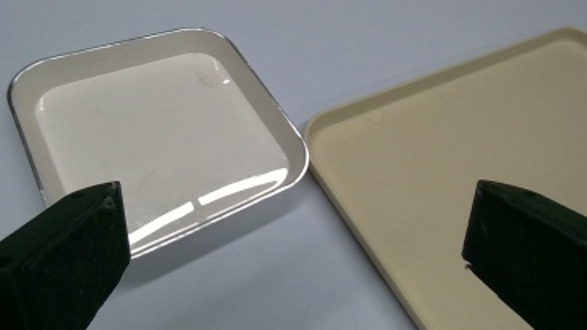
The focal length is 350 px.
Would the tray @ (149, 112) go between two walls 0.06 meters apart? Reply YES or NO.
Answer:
NO
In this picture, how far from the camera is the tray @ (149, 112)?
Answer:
0.234 meters
